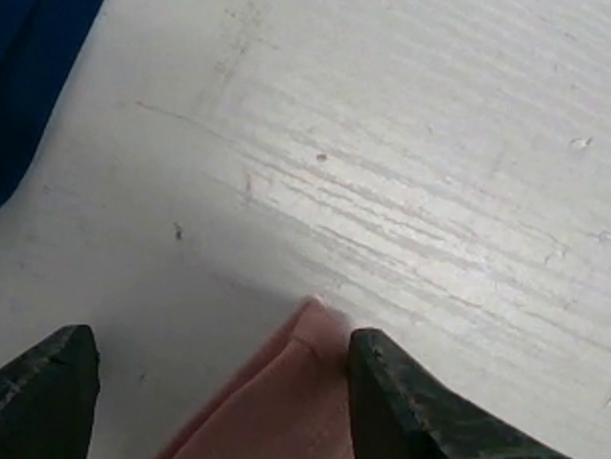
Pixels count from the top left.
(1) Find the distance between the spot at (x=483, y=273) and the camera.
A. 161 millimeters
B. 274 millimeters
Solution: A.
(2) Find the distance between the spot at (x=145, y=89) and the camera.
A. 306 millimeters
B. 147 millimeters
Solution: B.
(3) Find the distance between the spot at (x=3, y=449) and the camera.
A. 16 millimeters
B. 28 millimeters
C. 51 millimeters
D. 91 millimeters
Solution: D.
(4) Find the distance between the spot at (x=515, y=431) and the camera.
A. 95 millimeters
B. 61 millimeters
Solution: A.
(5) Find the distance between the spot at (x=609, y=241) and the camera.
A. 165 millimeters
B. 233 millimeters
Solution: A.
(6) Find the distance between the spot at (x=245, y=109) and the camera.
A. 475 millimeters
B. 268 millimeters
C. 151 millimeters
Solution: C.
